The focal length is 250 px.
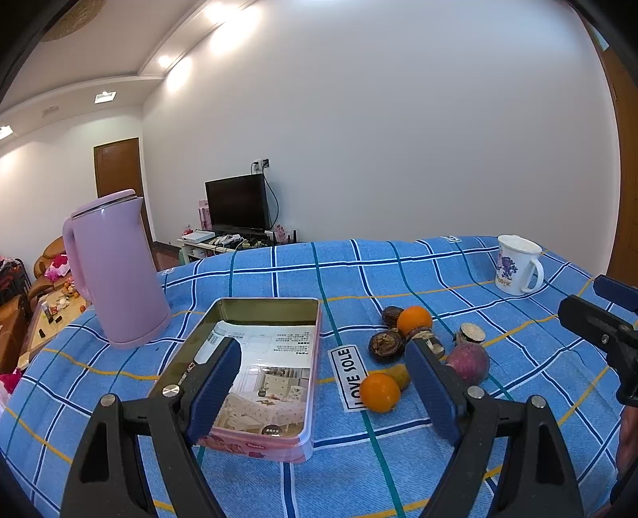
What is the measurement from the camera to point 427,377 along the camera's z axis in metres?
0.086

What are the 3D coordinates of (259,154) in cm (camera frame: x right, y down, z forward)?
(-50.3, -96.7, 176.7)

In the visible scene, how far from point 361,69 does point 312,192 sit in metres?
0.931

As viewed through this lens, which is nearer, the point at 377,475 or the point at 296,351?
the point at 377,475

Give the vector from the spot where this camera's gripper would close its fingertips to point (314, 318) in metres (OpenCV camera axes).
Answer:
(-0.009, 0.025, 0.199)

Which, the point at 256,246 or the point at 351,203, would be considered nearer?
the point at 351,203

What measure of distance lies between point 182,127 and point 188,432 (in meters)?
3.238

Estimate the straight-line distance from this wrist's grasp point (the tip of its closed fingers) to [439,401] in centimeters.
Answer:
7.3

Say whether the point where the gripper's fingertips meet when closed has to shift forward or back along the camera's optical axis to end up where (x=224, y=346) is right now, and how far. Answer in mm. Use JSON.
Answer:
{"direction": "back", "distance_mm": 30}

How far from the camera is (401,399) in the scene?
0.214 meters

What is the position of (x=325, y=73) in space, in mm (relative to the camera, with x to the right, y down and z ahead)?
(23, -1344, 1226)

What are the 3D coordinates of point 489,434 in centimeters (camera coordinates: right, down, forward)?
(5.0, 4.8, 4.8)

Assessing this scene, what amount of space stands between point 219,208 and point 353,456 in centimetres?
224.4

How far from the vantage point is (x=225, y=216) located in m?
2.040

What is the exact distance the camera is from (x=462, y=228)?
3.938 feet

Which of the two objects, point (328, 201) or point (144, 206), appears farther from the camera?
point (144, 206)

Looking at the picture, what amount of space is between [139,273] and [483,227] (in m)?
1.458

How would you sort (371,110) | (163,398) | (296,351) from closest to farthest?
(163,398) < (296,351) < (371,110)

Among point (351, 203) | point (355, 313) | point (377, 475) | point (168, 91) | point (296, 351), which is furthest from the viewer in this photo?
point (168, 91)

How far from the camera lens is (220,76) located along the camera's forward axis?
1.649m

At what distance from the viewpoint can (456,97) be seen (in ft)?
2.993

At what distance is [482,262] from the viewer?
1.467ft

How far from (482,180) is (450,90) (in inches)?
21.19

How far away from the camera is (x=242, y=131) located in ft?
5.802

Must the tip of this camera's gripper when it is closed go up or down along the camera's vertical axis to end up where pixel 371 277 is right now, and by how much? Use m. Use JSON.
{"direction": "up", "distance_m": 0.029}

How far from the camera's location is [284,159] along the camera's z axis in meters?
1.667

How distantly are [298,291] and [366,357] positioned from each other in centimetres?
17.7
